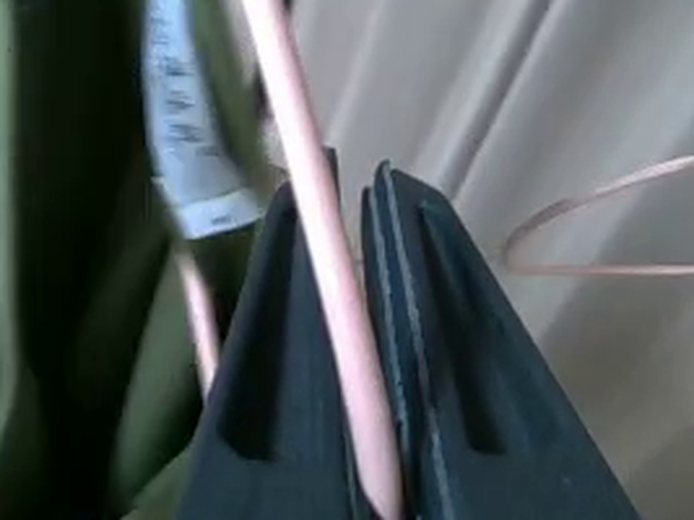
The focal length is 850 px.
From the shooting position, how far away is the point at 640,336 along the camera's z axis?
0.933m

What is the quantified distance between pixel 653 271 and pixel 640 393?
0.757ft

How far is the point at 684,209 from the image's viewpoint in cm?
78.8

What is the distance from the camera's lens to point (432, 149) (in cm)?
108.8

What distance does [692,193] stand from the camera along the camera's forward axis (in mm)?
776

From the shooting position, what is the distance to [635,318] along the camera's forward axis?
0.911 m

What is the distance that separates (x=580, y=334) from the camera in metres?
0.967

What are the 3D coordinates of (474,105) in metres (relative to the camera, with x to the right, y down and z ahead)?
(0.148, -0.180, 1.001)

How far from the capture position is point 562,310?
0.983 meters

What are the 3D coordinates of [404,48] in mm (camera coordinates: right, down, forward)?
(65, -242, 974)

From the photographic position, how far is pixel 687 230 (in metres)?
0.795

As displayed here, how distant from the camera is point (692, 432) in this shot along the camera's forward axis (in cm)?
95.5

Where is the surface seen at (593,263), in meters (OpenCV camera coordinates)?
(0.264, 0.004, 0.935)
